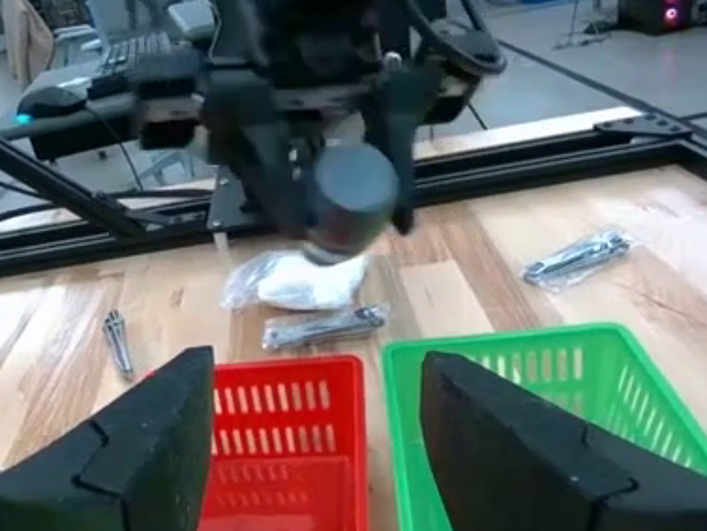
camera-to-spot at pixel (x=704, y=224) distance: 0.494 m.
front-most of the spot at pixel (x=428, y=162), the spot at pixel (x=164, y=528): The spot at pixel (x=164, y=528).
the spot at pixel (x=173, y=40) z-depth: 1.082 m.
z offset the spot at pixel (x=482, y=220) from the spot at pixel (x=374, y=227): 0.282 m.
